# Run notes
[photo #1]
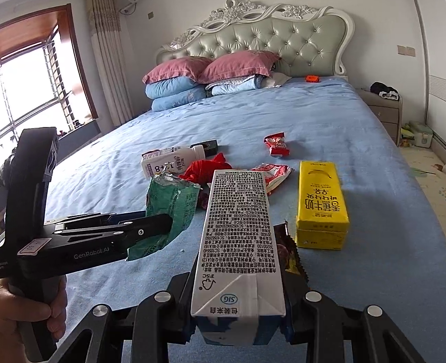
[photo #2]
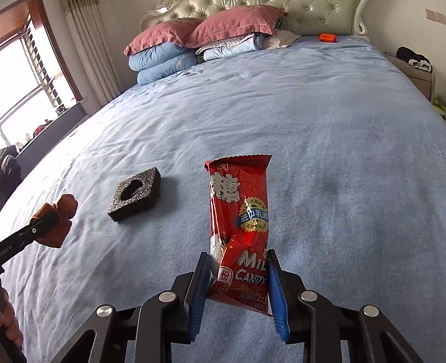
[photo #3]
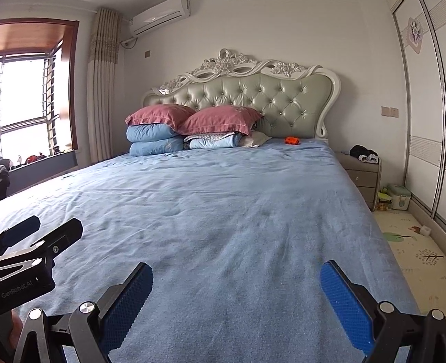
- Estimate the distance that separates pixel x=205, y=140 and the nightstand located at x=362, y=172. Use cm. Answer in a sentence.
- A string stretched from pixel x=205, y=140 to the nightstand located at x=362, y=172 would measure 128.1 centimeters.
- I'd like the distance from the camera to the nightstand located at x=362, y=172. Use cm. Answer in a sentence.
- From the lens, the nightstand located at x=362, y=172 is about 141.6 centimeters away.
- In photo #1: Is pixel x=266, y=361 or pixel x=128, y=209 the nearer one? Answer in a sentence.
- Between pixel x=128, y=209 and pixel x=266, y=361, the nearer to the camera turns out to be pixel x=266, y=361.
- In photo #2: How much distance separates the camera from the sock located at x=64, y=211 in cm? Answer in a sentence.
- The camera is separated from the sock located at x=64, y=211 by 20.3 centimeters.
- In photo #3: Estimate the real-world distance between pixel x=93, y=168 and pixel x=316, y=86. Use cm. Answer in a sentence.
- The 3D distance between pixel x=93, y=168 and pixel x=316, y=86 comes to 196.8 centimeters.
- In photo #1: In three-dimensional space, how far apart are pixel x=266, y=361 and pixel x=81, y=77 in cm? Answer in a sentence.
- The estimated distance from pixel x=81, y=77 to pixel x=266, y=361 is 264.9 centimeters.
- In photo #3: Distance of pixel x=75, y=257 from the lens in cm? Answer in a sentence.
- Seen from the camera, pixel x=75, y=257 lies at a depth of 27.7 centimeters.
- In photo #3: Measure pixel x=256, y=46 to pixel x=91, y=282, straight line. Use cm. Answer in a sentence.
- From pixel x=256, y=46 to pixel x=91, y=282 it is 220.9 centimeters.
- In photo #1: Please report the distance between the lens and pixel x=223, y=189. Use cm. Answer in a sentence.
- The distance from the camera to pixel x=223, y=189 is 13.4 centimeters.
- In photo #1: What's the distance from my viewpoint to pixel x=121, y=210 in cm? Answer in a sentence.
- Seen from the camera, pixel x=121, y=210 lies at a depth of 36.0 centimeters.
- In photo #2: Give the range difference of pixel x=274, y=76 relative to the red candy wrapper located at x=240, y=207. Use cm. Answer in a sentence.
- The difference in camera distance, pixel x=274, y=76 minus the red candy wrapper located at x=240, y=207, is 38.7 centimeters.
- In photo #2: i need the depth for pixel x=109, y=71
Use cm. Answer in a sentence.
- Looking through the camera, pixel x=109, y=71 is about 173.9 centimeters away.
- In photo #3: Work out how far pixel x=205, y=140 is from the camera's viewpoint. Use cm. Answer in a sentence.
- The camera is separated from pixel x=205, y=140 by 166.0 centimeters.
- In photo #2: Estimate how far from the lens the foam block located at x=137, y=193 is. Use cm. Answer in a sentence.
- The range from the camera to the foam block located at x=137, y=193 is 24.4 centimeters.
